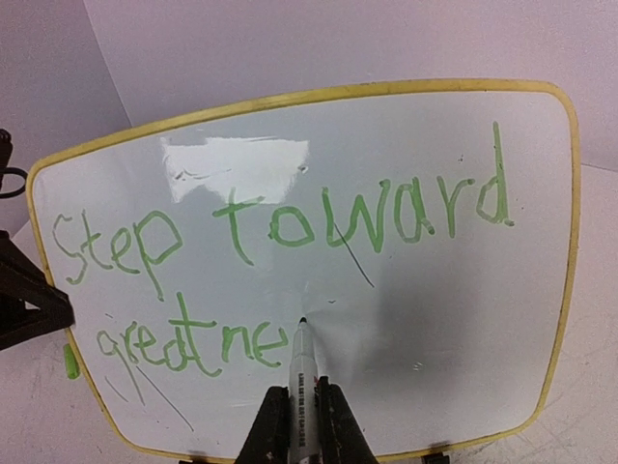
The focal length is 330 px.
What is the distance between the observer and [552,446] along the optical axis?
161 mm

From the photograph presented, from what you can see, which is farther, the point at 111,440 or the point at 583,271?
the point at 583,271

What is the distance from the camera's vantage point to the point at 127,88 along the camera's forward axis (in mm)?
677

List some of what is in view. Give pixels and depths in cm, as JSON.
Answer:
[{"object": "whiteboard", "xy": [439, 320], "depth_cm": 14.5}, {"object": "white marker", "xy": [301, 372], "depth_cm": 10.3}]

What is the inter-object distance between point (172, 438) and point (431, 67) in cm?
52.3

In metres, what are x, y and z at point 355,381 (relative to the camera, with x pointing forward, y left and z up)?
(0.157, -0.028, -0.076)

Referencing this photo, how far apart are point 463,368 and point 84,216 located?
21.4 centimetres

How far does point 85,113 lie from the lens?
25.48 inches

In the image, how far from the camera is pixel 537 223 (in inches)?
5.12

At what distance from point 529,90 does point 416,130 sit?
0.06 meters

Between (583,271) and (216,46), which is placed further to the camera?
(216,46)

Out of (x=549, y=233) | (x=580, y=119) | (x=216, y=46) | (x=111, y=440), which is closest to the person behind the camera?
(x=549, y=233)

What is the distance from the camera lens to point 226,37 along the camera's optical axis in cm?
50.2

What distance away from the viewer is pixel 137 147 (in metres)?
0.14

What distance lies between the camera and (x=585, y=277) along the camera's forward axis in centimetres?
24.9

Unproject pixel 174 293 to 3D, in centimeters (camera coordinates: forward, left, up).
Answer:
(15.4, 6.2, -3.0)

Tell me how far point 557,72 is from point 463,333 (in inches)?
17.09

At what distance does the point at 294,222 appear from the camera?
0.14 metres
